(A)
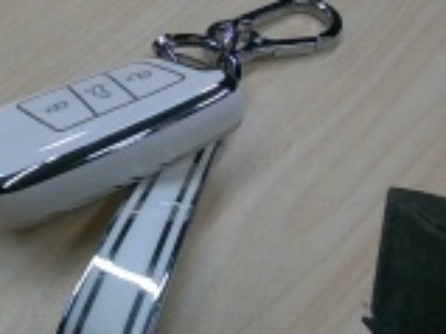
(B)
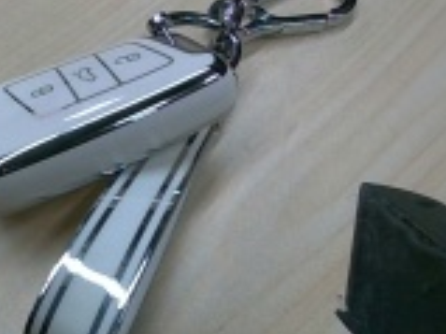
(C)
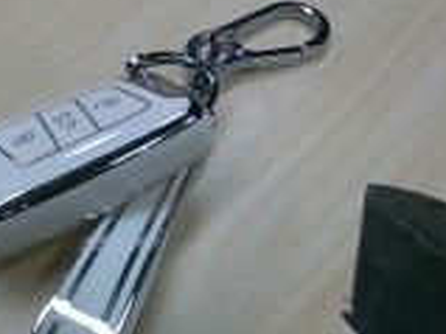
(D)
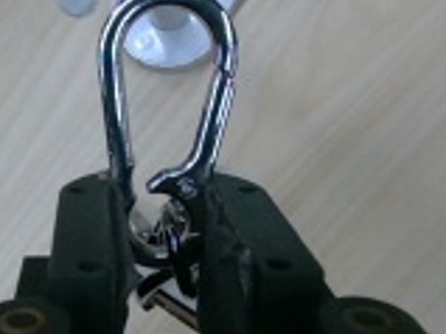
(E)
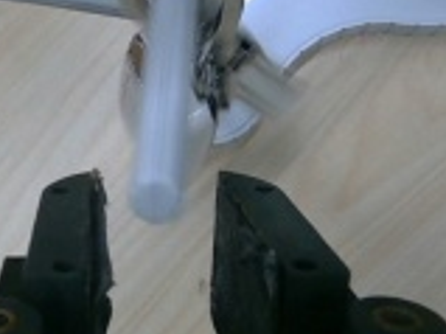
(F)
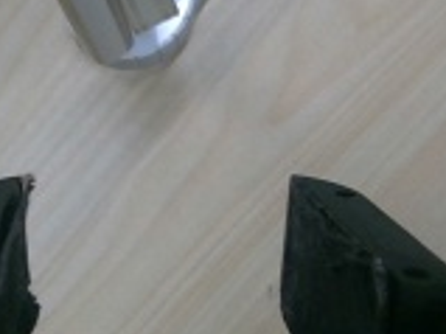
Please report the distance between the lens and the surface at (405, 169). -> 10.8 in
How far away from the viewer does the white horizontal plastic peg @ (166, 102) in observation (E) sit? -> 3.5 in
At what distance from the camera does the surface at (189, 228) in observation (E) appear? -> 11.7 in
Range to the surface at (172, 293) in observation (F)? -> 10.5 in
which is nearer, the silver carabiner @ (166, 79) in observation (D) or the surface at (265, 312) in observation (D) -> The surface at (265, 312) in observation (D)
